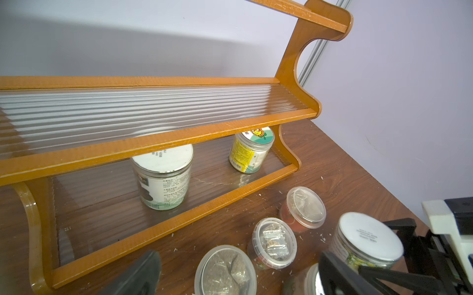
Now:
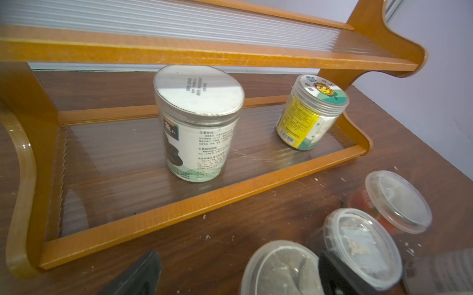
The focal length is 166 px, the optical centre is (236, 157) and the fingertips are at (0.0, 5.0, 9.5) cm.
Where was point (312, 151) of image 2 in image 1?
[256, 173]
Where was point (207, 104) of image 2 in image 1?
[167, 164]
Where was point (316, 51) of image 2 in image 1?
[242, 119]
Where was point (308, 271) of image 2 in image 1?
[238, 262]
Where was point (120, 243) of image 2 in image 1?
[109, 262]
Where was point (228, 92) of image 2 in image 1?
[182, 150]
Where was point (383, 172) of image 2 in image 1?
[299, 187]
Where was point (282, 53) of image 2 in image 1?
[211, 131]
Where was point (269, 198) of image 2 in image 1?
[222, 214]
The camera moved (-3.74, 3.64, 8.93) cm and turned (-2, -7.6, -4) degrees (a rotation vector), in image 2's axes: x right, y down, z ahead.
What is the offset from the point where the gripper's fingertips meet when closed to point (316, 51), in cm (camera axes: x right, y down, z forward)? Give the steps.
Same point in image 1: (242, 119)
Lens distortion: small
With the camera's turn undone = (242, 119) rotated by (2, 7.6, 4) degrees = (267, 114)
Parallax in y = 114 - 51 = 63 px
Pixels from centre = 114 - 157 = -43 px
Depth = (focal length · move down - pixels from centre · move ahead) / parallax = (166 · 3.64 - (-43) · 8.93) / 63 = (604.24 - (-383.99)) / 63 = 988.23 / 63 = 15.7 cm
Right of the camera ≈ 7.6 cm
Down from the camera ≈ -9.5 cm
Offset = (right, down, depth) - fingertips = (7.6, -9.5, 15.7) - (0.0, 5.0, 9.5) = (7.6, -14.5, 6.2) cm
If I closed now, would that point be between the fingertips? no
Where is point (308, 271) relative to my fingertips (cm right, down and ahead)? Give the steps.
Same point in image 1: (238, 262)
Lens distortion: small
With the camera's turn undone = (238, 262) rotated by (2, 7.6, 4) degrees = (253, 255)
Parallax in x = 253 - 308 = -55 px
Pixels from centre = 253 - 236 = 17 px
Depth = (focal length · move right - pixels from centre · move ahead) / parallax = (166 · (-3.74) - 17 · 8.93) / (-55) = (-620.84 - 151.81) / (-55) = -772.65 / (-55) = 14.0 cm
Right of the camera ≈ 6.1 cm
Down from the camera ≈ 8.9 cm
Offset = (right, down, depth) - fingertips = (6.1, 8.9, 14.0) - (0.0, 5.0, 9.5) = (6.1, 3.9, 4.5) cm
If I closed now, would that point be between the fingertips? no
